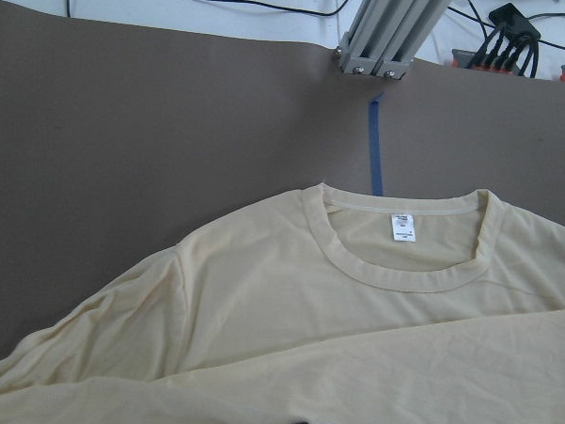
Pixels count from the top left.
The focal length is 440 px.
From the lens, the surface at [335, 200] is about 15.1 inches away.
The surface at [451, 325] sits 14.1 inches from the camera.
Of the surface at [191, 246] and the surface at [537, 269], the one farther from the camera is the surface at [537, 269].
